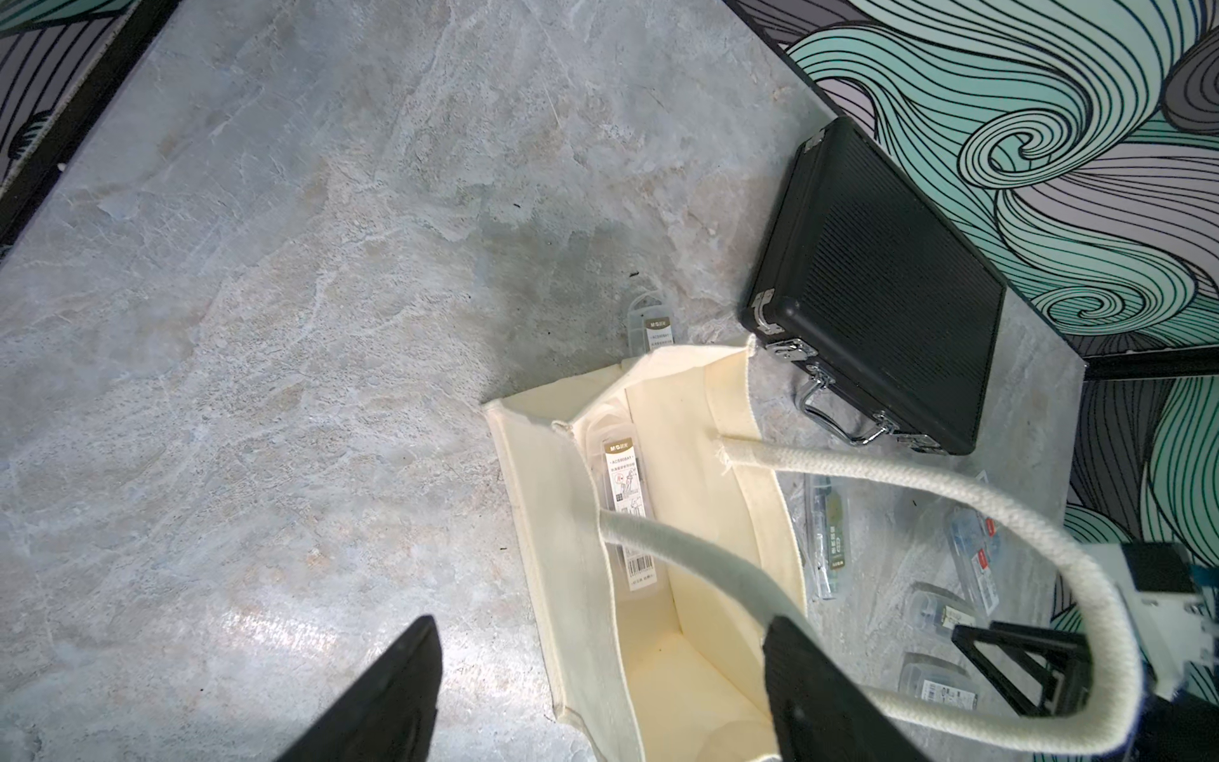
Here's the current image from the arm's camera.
For the labelled case, the width is 12.5 inches.
In camera coordinates, the labelled case has a depth of 16.4 inches.
